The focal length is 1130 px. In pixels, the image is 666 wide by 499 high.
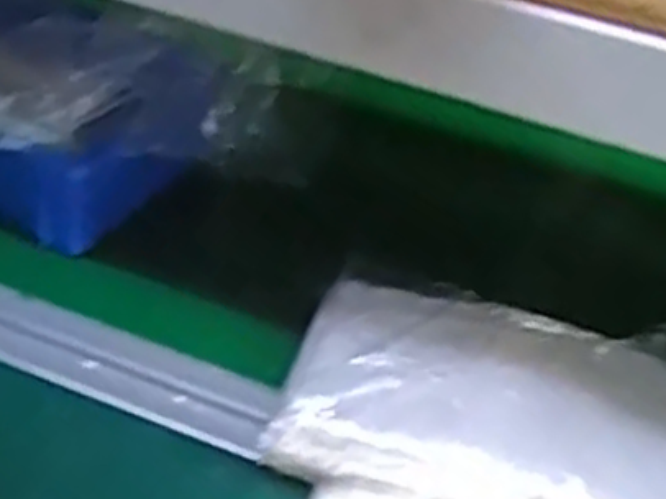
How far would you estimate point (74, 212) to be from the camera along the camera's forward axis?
0.565m

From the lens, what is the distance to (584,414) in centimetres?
48.3

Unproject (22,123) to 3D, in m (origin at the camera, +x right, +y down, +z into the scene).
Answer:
(-0.148, -0.060, 0.537)

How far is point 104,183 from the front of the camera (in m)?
0.561

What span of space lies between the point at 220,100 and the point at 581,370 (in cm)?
20.1

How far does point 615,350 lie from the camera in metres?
0.515

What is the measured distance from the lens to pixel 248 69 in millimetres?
511

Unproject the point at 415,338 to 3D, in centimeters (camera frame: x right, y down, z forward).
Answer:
(3.7, 4.0, 50.4)

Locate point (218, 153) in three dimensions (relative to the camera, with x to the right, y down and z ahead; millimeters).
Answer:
(-54, -45, 533)

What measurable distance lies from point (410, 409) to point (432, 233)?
0.409 meters

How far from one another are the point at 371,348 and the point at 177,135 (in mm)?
136

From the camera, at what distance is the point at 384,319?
1.688 ft

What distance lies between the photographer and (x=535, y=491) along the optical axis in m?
0.448

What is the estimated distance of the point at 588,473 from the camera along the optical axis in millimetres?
457

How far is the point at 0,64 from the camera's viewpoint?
52.5 centimetres

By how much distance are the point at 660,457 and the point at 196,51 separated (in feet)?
0.880

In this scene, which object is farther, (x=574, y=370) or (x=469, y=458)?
(x=574, y=370)

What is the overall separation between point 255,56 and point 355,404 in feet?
0.529

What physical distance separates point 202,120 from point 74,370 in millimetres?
131

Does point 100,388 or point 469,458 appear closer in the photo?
point 469,458

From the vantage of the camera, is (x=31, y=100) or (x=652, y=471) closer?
(x=652, y=471)
